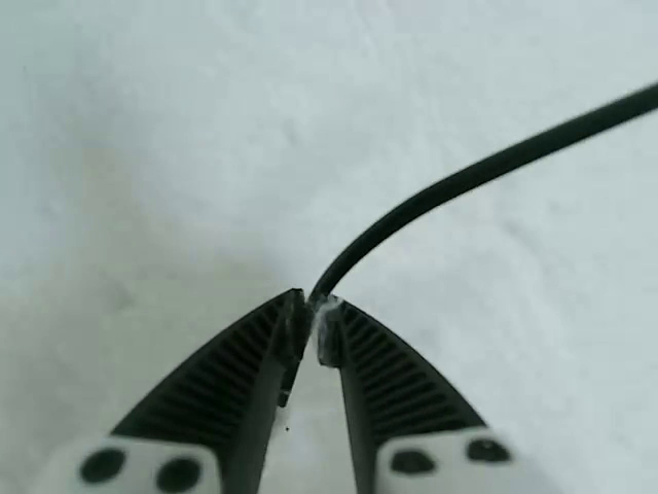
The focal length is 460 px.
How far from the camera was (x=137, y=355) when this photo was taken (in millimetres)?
175

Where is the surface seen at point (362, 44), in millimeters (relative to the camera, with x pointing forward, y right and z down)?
(151, 8, -66)

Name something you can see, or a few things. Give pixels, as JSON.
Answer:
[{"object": "thin black cable", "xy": [483, 171]}]

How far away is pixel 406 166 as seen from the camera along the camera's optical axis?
0.154 meters

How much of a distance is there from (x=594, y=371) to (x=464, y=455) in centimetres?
10.1

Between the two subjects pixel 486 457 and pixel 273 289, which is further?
pixel 273 289

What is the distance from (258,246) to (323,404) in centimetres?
6.2

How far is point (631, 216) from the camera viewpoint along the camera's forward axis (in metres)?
0.146

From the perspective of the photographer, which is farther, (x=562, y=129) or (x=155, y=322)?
(x=155, y=322)

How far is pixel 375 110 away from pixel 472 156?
35 mm

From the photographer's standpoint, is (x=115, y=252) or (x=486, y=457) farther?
(x=115, y=252)

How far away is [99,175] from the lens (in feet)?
0.558

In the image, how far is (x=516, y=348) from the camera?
15.6 cm

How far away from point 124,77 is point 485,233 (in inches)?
5.36

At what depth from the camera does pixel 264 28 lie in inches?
6.12

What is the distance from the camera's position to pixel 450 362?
0.160 m

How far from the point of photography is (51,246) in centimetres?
17.6

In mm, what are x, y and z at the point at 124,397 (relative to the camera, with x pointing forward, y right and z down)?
(178, -81, 57)
